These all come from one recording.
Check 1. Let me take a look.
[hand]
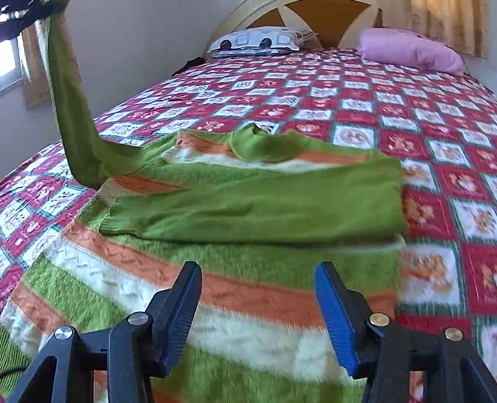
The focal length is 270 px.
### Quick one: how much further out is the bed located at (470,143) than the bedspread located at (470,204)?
Approx. 12 cm.

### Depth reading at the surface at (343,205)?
Approx. 28 cm.

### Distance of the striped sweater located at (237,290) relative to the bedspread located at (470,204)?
Approx. 32 cm.

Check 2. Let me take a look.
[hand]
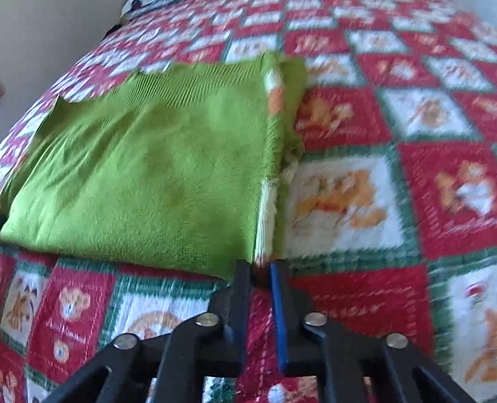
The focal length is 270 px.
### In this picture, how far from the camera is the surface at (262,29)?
Approx. 41 cm.

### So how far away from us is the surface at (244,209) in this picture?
Approx. 15 cm.

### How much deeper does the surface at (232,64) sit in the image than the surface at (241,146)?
Approx. 12 cm.

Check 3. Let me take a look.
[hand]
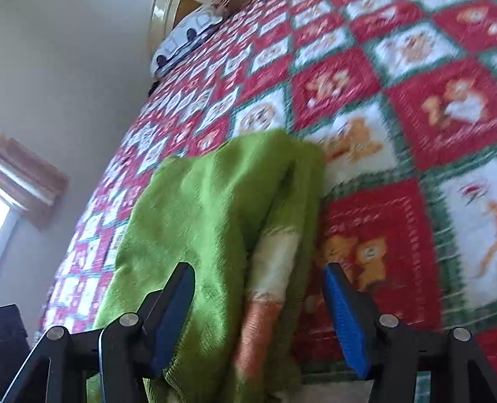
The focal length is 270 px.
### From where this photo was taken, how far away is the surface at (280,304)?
Approx. 12 cm.

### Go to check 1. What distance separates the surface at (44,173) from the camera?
Approx. 53 cm.

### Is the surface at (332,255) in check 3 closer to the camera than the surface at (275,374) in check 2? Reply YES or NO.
NO.

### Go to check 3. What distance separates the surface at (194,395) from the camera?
Approx. 10 cm.

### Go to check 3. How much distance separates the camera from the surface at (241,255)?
Approx. 14 cm.

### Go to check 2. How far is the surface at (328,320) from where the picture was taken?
Approx. 8 cm.

